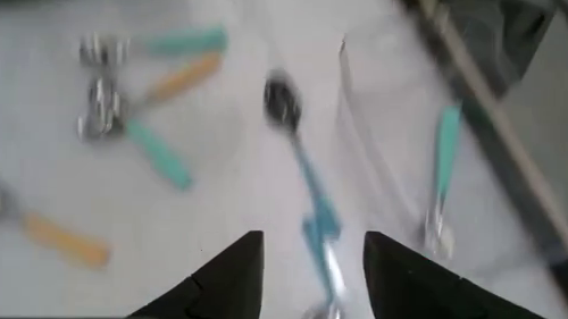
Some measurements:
[request] To slide the orange handle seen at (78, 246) away from the centre of the photo, which side of it should I push, right or left?
[reply] right
[request] If the camera pans steadily, which direction, left or right, keeps the orange handle in view the longest?
[reply] left
